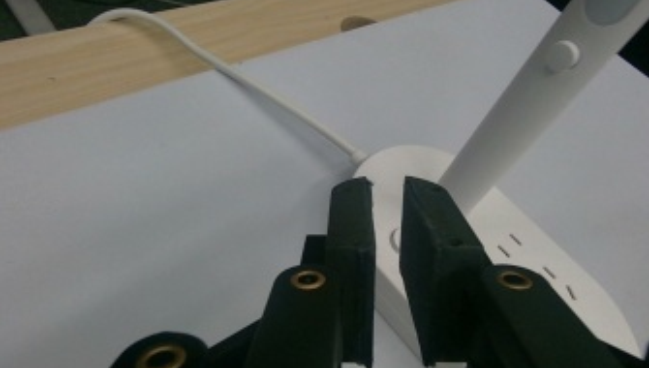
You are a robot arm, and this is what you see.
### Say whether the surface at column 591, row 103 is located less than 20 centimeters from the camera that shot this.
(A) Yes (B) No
(B) No

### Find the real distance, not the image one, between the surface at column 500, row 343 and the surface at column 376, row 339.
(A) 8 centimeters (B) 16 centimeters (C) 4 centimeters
(B) 16 centimeters

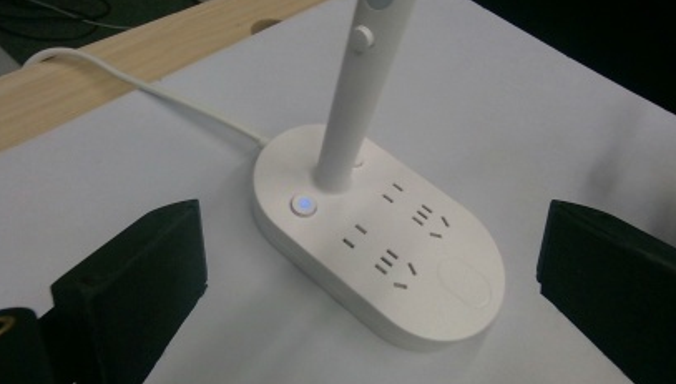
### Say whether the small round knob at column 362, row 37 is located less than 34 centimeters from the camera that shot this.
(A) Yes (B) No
(A) Yes

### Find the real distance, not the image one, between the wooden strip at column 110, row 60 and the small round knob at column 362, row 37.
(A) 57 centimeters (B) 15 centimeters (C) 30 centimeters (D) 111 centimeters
(C) 30 centimeters

